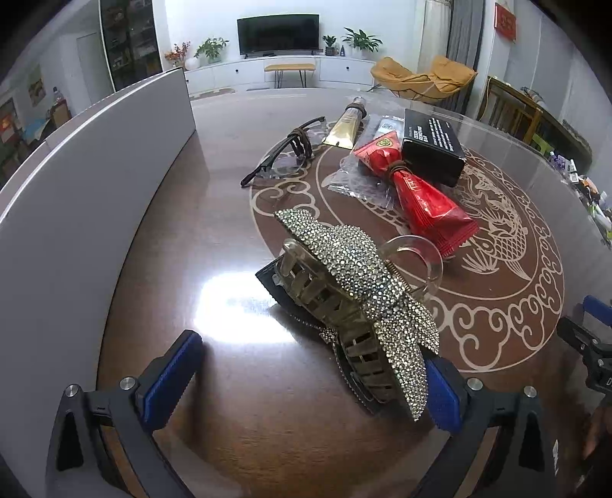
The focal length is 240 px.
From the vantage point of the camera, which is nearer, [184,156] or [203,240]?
[203,240]

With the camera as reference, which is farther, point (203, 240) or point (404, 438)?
point (203, 240)

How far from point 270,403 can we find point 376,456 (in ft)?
0.193

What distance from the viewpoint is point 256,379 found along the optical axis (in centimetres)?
10.5

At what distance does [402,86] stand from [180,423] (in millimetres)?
2097

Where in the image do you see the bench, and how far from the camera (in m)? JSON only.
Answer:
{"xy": [290, 67], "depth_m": 1.716}

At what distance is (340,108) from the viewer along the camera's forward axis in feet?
1.021

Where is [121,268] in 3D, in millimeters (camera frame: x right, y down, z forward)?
(-132, 2, 139)

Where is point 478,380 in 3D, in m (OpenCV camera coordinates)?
(0.067, 0.043, 0.062)

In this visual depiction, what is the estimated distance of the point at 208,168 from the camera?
208 mm

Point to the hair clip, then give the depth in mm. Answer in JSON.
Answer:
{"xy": [360, 303], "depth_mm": 84}

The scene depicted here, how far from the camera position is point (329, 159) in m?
0.212

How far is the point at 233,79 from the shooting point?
1976 mm

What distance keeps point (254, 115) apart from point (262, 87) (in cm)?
254.6

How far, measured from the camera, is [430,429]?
0.284 ft

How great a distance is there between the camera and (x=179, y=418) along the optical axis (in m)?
0.090

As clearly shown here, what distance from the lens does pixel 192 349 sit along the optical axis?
100mm

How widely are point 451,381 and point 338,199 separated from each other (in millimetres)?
148
